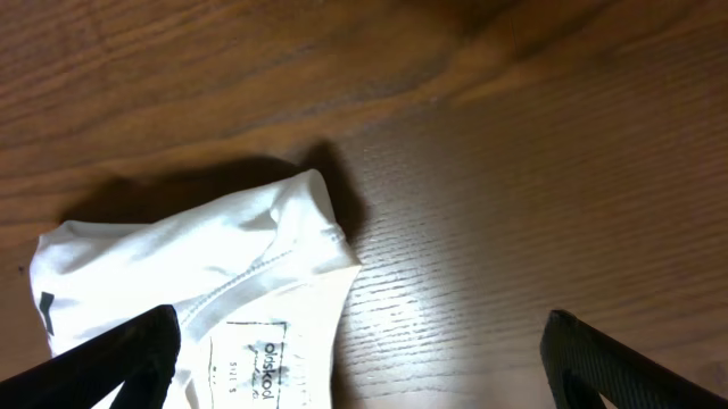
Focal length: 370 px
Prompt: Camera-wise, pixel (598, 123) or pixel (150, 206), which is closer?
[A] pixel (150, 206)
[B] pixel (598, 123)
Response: [B]

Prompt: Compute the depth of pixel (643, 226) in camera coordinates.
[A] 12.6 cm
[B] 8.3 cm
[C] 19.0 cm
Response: [C]

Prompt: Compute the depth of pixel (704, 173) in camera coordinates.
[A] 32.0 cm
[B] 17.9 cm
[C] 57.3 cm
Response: [B]

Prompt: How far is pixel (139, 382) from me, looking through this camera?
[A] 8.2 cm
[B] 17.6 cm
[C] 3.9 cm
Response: [A]

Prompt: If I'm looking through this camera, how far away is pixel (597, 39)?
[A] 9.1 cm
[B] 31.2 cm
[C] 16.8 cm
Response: [C]

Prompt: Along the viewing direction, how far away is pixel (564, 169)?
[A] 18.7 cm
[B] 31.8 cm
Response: [A]

